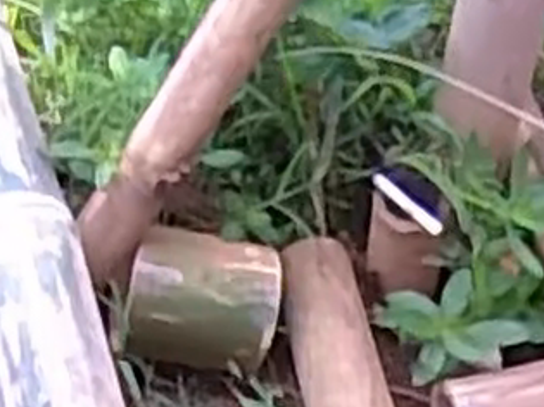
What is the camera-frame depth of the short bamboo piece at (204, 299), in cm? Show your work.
Opposite edges: (127, 299), (282, 299)
True span parallel to the image plane ≈ 9.5 cm
Span in the image = 282 - 127 = 155 px
Focal length ≈ 1260 px
Distance = focal length * true span / span in the image = 1260 * 9.5 / 155 = 77.2 cm
